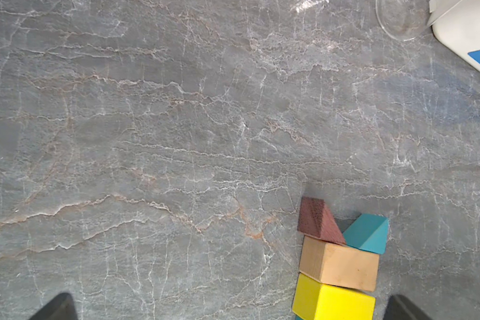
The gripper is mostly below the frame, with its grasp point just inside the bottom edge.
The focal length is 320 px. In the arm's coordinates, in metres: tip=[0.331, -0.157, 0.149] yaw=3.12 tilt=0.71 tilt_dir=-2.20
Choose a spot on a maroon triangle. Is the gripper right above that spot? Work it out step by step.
Maroon triangle: at (316, 222)
Spot straight below the gripper: (137, 229)
Error right in the picture ≈ 0.135 m
Error up in the picture ≈ -0.002 m
Picture right, in the arm's axes = (cos(yaw), sin(yaw)) = (cos(3.12), sin(3.12)) = (-1.000, 0.022)
Picture up, in the arm's axes = (-sin(yaw), cos(yaw)) = (-0.022, -1.000)
Move = error right × picture right + error up × picture up = 0.135 × (-1.000, 0.022) + (-0.002) × (-0.022, -1.000) = (-0.135, 0.005) m
Goal = tip + move = (0.331, -0.157) + (-0.135, 0.005) = (0.196, -0.152) m
Length of the move = √((-0.135)² + 0.005²) = 0.135 m
Lined up (within 0.02 m)? 0.135 ≥ 0.02, so no
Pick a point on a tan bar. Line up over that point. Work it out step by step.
Tan bar: at (339, 267)
Spot straight below the gripper: (137, 229)
Error right in the picture ≈ 0.152 m
Error up in the picture ≈ -0.035 m
Picture right, in the arm's axes = (cos(yaw), sin(yaw)) = (cos(3.12), sin(3.12)) = (-1.000, 0.022)
Picture up, in the arm's axes = (-sin(yaw), cos(yaw)) = (-0.022, -1.000)
Move = error right × picture right + error up × picture up = 0.152 × (-1.000, 0.022) + (-0.035) × (-0.022, -1.000) = (-0.151, 0.038) m
Goal = tip + move = (0.331, -0.157) + (-0.151, 0.038) = (0.180, -0.119) m
Length of the move = √((-0.151)² + 0.038²) = 0.156 m
Lined up before the move (within 0.02 m)? 0.156 ≥ 0.02, so no
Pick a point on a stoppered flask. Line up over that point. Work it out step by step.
Stoppered flask: at (408, 3)
Spot straight below the gripper: (137, 229)
Error right in the picture ≈ 0.287 m
Error up in the picture ≈ 0.206 m
Picture right, in the arm's axes = (cos(yaw), sin(yaw)) = (cos(3.12), sin(3.12)) = (-1.000, 0.022)
Picture up, in the arm's axes = (-sin(yaw), cos(yaw)) = (-0.022, -1.000)
Move = error right × picture right + error up × picture up = 0.287 × (-1.000, 0.022) + 0.206 × (-0.022, -1.000) = (-0.292, -0.200) m
Goal = tip + move = (0.331, -0.157) + (-0.292, -0.200) = (0.039, -0.357) m
Length of the move = √((-0.292)² + (-0.200)²) = 0.354 m
Lined up before the move (within 0.02 m)? 0.354 ≥ 0.02, so no
